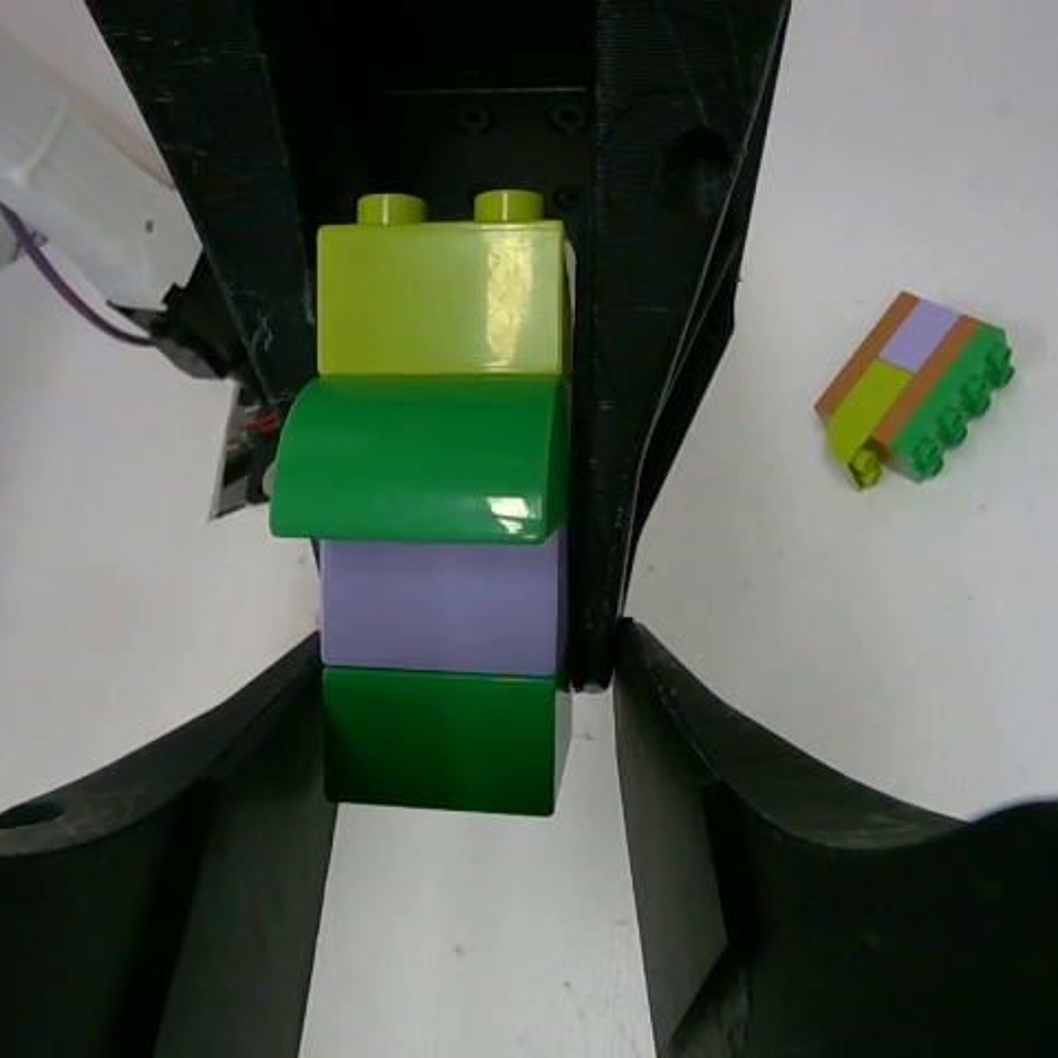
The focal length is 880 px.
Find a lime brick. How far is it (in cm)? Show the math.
Location: (468, 296)
Edge pixels: (319, 286), (566, 282)
Size in the image = √((566 - 319)² + (286 - 282)²) = 247 px
Physical size ≈ 3.2 cm
Depth = focal length × physical size / size in the image = 880 × 3.2 / 247 = 11.4 cm
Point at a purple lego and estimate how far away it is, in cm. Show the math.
Location: (433, 607)
Edge pixels: (321, 607), (559, 602)
Size in the image = √((559 - 321)² + (607 - 602)²) = 238 px
Physical size ≈ 3.1 cm
Depth = focal length × physical size / size in the image = 880 × 3.1 / 238 = 11.5 cm
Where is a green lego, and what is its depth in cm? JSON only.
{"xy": [417, 739], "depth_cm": 11.7}
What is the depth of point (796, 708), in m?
0.373
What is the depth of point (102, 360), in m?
0.807
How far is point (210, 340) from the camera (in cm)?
51.5
